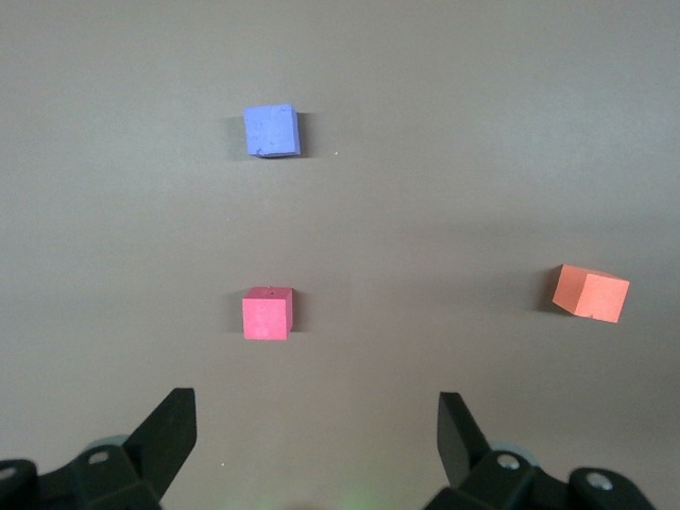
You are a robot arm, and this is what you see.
Would a robot be mistaken if it reported that the purple-blue block located at (x=272, y=137) appears left of the orange block located at (x=587, y=292) in the camera image?
=> no
Sorting by position in the frame with the lowest in the image listed first, which of the purple-blue block located at (x=272, y=137) or the pinkish-red block located at (x=268, y=305) comes first?
=> the pinkish-red block
If the pinkish-red block located at (x=268, y=305) slid steadily leftward across the picture while the orange block located at (x=587, y=292) stayed put, would their side-to-side gap shrink at first?
=> no
